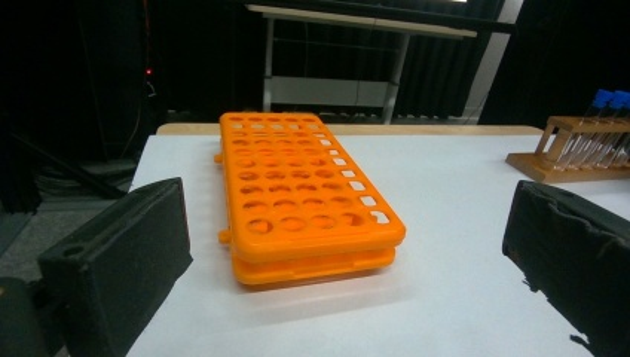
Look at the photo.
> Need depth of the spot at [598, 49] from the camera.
114.4 cm
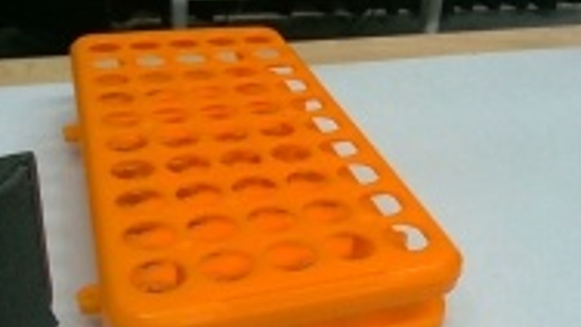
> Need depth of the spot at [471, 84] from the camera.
48.9 cm
